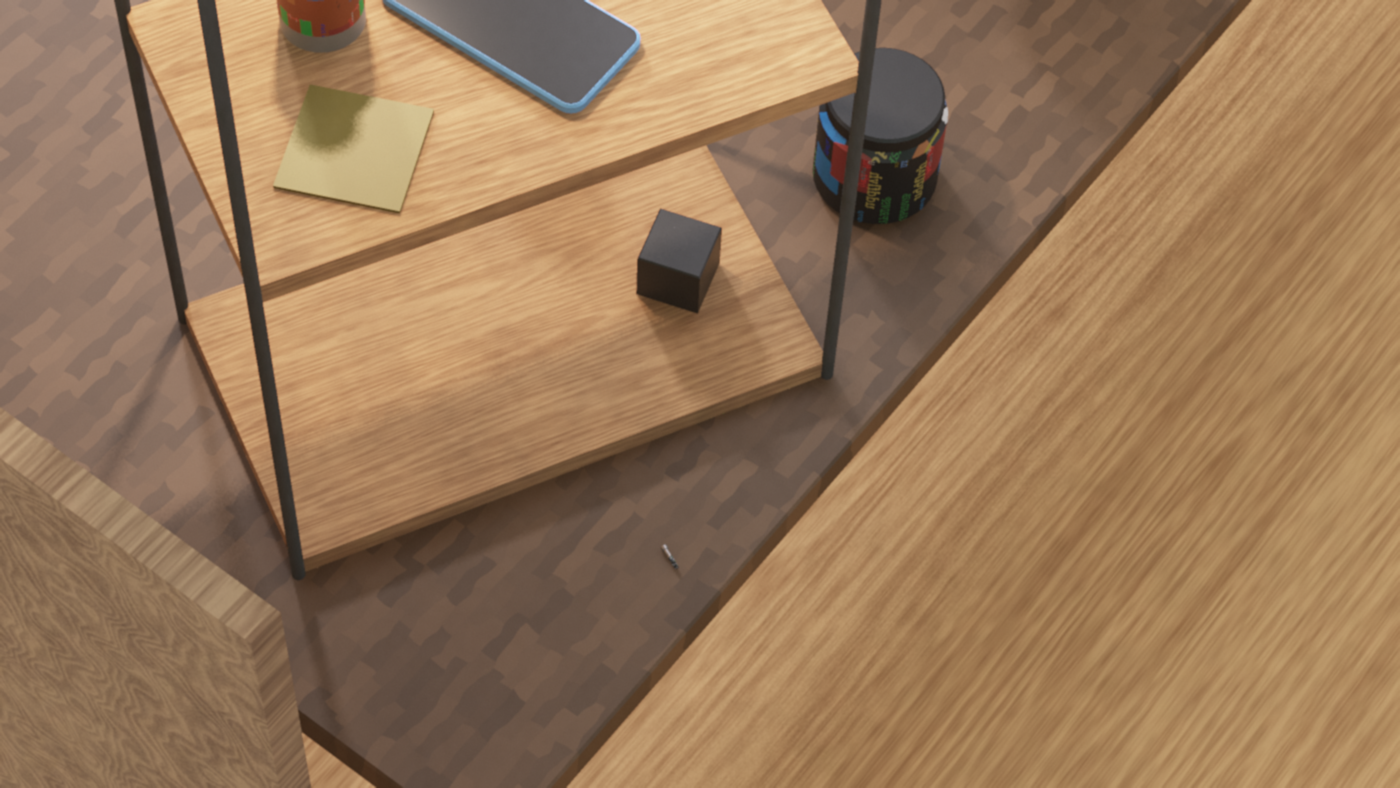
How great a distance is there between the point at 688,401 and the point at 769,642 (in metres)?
0.844

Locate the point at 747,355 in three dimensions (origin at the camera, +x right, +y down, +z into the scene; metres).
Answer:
(0.032, -0.026, 2.115)

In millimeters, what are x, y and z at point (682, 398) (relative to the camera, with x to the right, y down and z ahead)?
(-12, 3, 2095)

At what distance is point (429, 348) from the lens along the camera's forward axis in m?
2.109

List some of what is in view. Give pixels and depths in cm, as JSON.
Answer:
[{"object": "jar", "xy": [888, 142], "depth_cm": 211.3}, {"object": "tile", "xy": [354, 148], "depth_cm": 179.9}]

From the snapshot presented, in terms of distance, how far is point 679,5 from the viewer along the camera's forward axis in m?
1.865

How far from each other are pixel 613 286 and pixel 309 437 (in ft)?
0.774

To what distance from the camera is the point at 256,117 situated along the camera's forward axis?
5.943ft

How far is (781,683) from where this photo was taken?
2881 millimetres

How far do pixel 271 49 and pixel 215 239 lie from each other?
35.7cm

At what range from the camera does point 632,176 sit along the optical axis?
7.185 feet

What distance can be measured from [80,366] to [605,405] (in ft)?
1.176

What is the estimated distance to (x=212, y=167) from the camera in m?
1.792

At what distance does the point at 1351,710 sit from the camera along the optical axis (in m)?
2.886

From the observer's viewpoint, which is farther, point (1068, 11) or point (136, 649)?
point (1068, 11)

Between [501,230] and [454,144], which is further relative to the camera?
[501,230]

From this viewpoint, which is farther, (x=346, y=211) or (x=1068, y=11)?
(x=1068, y=11)

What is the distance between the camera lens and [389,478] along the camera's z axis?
205.5 centimetres
